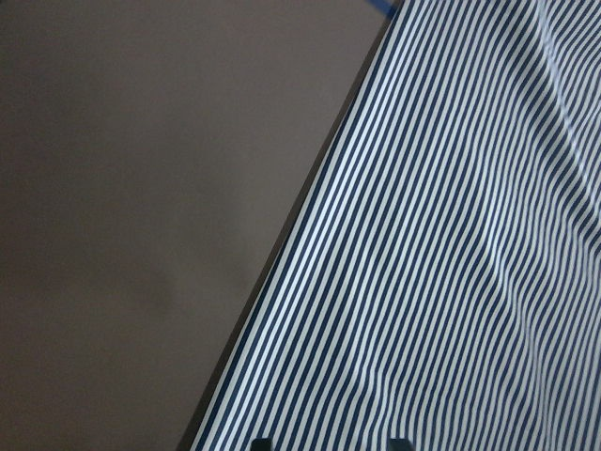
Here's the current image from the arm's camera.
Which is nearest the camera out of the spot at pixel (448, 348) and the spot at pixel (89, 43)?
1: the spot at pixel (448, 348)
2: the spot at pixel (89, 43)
2
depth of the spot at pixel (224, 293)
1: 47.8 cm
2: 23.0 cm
2
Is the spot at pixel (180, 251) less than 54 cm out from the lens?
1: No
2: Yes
2
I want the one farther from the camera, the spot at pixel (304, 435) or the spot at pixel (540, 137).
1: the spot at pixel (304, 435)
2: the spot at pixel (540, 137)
2
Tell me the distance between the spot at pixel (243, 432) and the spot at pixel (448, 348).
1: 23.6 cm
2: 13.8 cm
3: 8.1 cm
2
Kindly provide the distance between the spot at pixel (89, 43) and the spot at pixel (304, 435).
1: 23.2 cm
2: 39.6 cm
1
